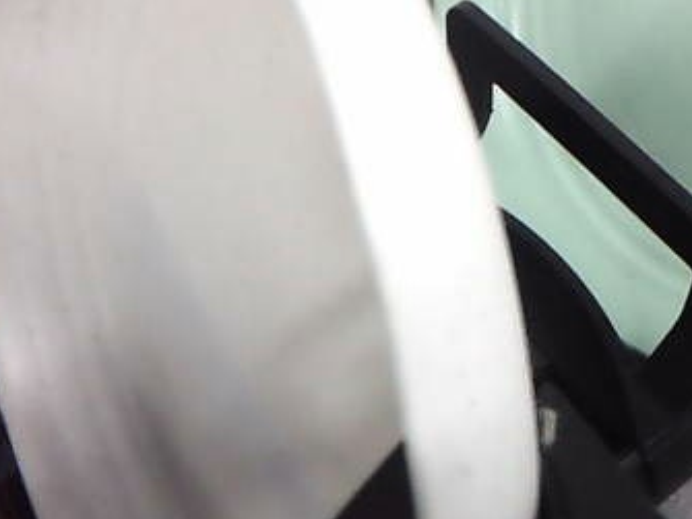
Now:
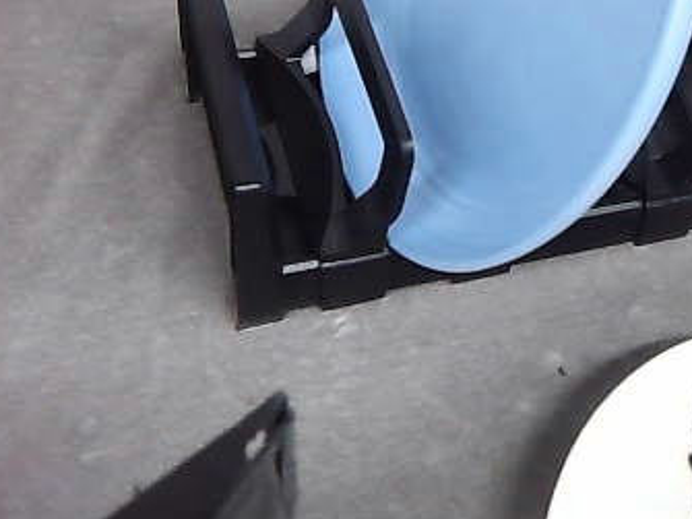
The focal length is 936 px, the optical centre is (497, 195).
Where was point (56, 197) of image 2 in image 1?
out of view
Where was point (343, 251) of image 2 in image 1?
out of view
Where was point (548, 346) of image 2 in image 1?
out of view
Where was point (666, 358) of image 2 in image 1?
out of view
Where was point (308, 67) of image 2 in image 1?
out of view
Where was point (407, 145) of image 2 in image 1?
out of view
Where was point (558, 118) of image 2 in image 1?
out of view
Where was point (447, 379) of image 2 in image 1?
out of view
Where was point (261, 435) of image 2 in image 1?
on the gripper
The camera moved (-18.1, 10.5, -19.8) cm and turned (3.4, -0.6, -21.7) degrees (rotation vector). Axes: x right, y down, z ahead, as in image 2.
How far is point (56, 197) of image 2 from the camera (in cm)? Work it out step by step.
Same point in image 1: out of view, so can't triangulate
Depth by eye ≈ 34.9 cm
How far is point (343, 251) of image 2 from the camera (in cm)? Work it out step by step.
Same point in image 1: out of view, so can't triangulate
Depth by eye ≈ 32.6 cm
